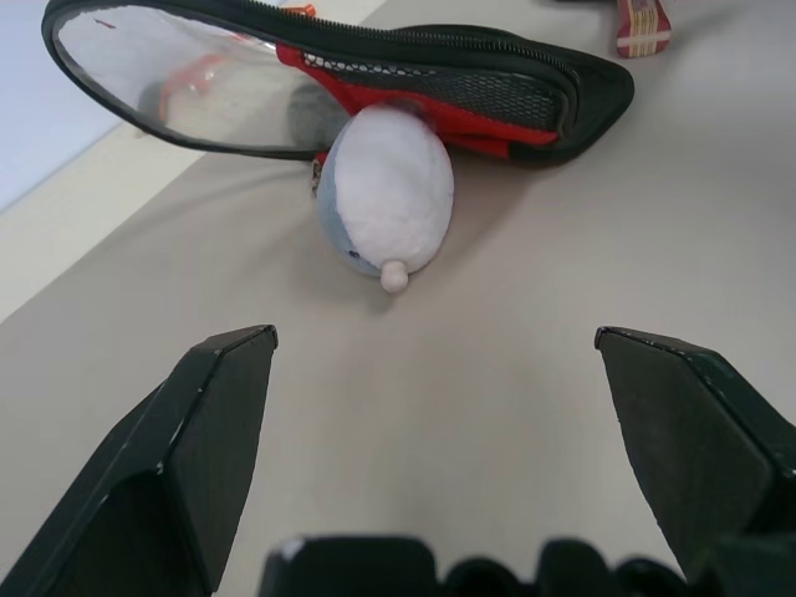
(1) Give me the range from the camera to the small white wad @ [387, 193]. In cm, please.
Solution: It's about 22.2 centimeters away.
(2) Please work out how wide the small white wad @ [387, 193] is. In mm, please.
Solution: 69 millimeters wide.
